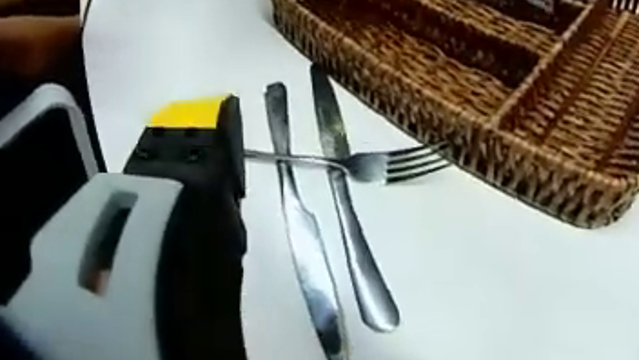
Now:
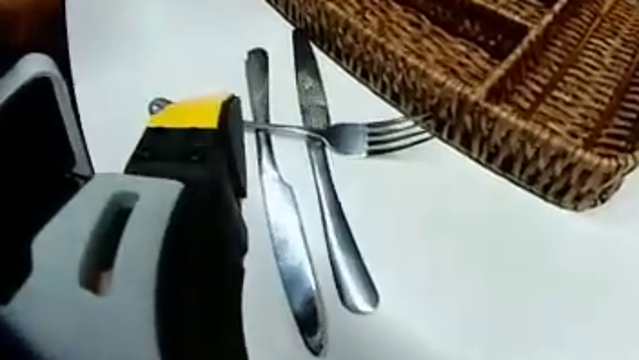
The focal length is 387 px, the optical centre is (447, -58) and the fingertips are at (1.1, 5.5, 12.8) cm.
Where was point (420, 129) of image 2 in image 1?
[437, 156]
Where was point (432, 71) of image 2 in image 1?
[448, 102]
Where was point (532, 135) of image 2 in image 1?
[545, 159]
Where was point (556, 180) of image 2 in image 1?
[569, 201]
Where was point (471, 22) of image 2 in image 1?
[484, 53]
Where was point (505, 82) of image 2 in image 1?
[518, 109]
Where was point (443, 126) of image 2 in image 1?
[460, 153]
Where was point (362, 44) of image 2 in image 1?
[378, 77]
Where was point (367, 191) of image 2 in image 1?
[387, 217]
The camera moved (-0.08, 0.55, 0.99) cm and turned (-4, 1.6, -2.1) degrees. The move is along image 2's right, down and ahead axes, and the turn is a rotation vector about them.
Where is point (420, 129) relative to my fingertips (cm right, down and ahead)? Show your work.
Match in image 1: (437, 156)
Lens distortion: too large to triangulate
Depth by eye ≈ 22.6 cm
Right of the camera ≈ -1.8 cm
Down from the camera ≈ 12.0 cm
Offset = (right, down, depth) - fingertips = (-1.8, 12.0, 22.6) - (1.1, 5.5, 12.8) = (-2.9, 6.5, 9.8) cm
Is that point where the fingertips would close? no
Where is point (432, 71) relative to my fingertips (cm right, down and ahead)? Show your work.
Match in image 1: (448, 102)
Lens distortion: small
With the camera's turn undone = (448, 102) rotated by (4, -1.6, 2.1) degrees = (432, 71)
Shift in x = 432 - 432 = 0 px, too small to triangulate
Depth by eye ≈ 21.2 cm
Right of the camera ≈ -0.8 cm
Down from the camera ≈ 7.4 cm
Offset = (right, down, depth) - fingertips = (-0.8, 7.4, 21.2) - (1.1, 5.5, 12.8) = (-1.9, 1.9, 8.4) cm
Is that point where the fingertips would close? no
